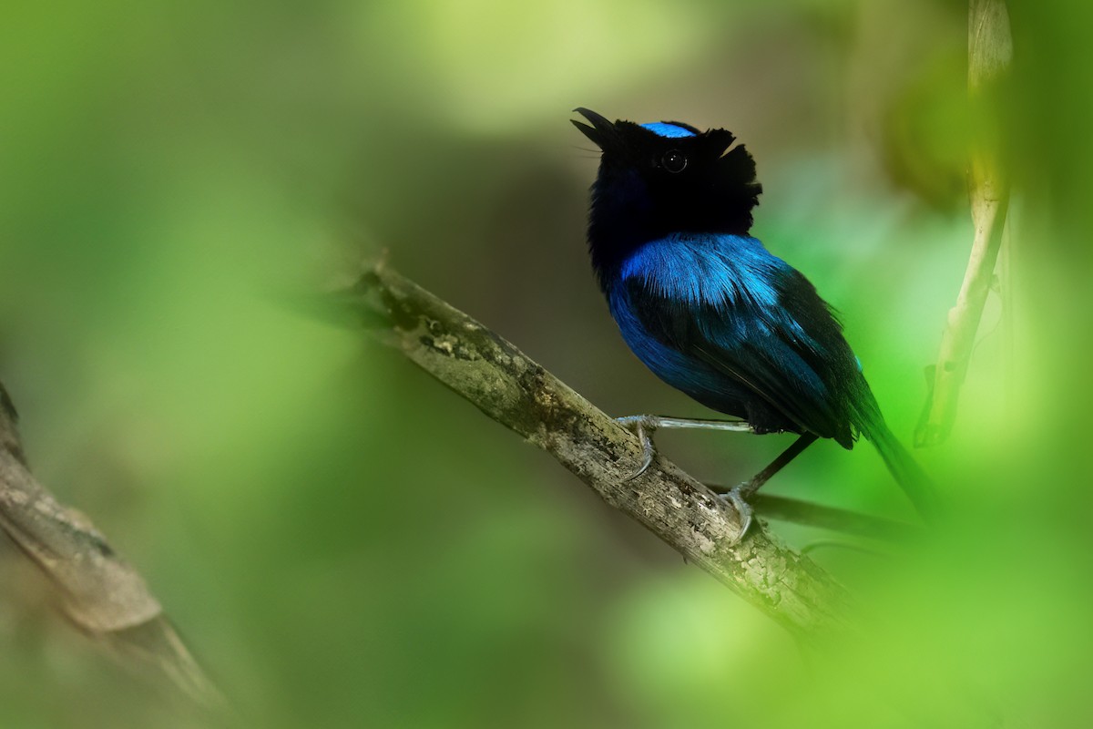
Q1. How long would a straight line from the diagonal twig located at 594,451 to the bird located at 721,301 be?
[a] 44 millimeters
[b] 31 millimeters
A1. a

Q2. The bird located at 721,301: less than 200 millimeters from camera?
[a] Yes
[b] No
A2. b

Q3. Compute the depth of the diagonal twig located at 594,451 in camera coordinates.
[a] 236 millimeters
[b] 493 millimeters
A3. a

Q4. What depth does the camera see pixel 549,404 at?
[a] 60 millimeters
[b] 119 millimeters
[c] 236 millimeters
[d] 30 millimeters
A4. c

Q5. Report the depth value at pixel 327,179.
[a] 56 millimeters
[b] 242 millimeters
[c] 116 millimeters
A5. b

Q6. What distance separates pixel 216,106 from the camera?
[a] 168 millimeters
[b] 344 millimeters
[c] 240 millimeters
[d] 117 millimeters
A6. c

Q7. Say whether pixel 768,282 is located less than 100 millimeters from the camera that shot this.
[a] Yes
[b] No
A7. b

